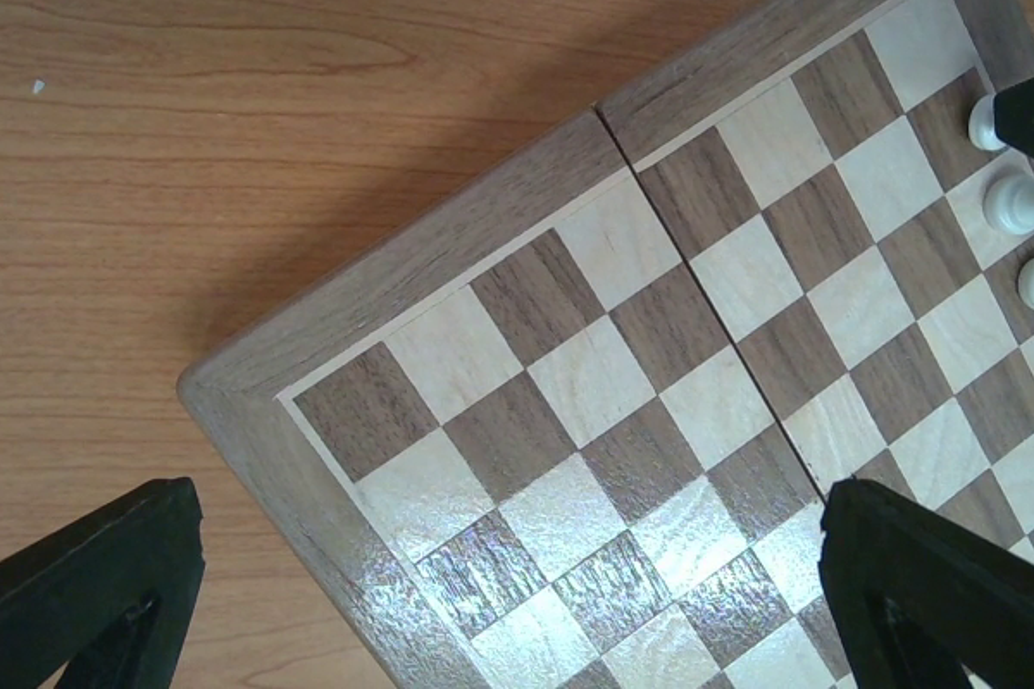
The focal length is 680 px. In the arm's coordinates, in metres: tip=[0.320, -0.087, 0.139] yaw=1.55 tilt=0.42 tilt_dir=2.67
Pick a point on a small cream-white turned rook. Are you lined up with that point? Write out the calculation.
Small cream-white turned rook: at (1017, 202)
Spot straight below the gripper: (445, 377)
Gap right in the picture ≈ 0.186 m
Gap up in the picture ≈ 0.052 m
Picture right, in the arm's axes = (cos(yaw), sin(yaw)) = (cos(1.55), sin(1.55)) = (0.021, 1.000)
Picture up, in the arm's axes = (-sin(yaw), cos(yaw)) = (-1.000, 0.021)
Move = gap right × picture right + gap up × picture up = 0.186 × (0.021, 1.000) + 0.052 × (-1.000, 0.021) = (-0.048, 0.187) m
New position = tip + move = (0.320, -0.087) + (-0.048, 0.187) = (0.272, 0.100) m
Distance to move = √((-0.048)² + 0.187²) = 0.193 m
Lined up (within 0.02 m)? 0.193 ≥ 0.02, so no
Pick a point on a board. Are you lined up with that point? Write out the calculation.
Board: at (550, 434)
Spot straight below the gripper: (445, 377)
Gap right in the picture ≈ 0.031 m
Gap up in the picture ≈ -0.018 m
Picture right, in the arm's axes = (cos(yaw), sin(yaw)) = (cos(1.55), sin(1.55)) = (0.021, 1.000)
Picture up, in the arm's axes = (-sin(yaw), cos(yaw)) = (-1.000, 0.021)
Move = gap right × picture right + gap up × picture up = 0.031 × (0.021, 1.000) + (-0.018) × (-1.000, 0.021) = (0.019, 0.031) m
New position = tip + move = (0.320, -0.087) + (0.019, 0.031) = (0.339, -0.056) m
Distance to move = √(0.019² + 0.031²) = 0.036 m
Lined up (within 0.02 m)? 0.036 ≥ 0.02, so no
